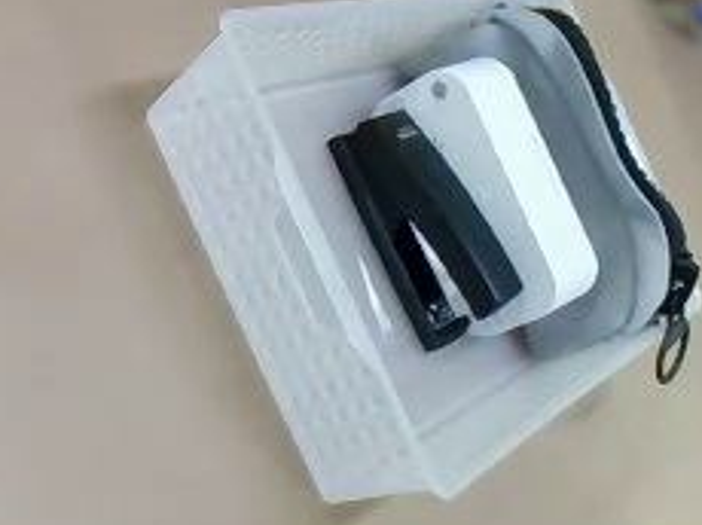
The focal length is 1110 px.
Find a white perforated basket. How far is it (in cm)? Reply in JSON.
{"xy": [392, 416], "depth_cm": 43.6}
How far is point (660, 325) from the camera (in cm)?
60.8
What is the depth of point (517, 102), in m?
0.55
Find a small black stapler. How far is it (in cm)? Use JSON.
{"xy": [416, 212], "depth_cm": 53.6}
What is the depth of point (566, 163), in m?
0.58
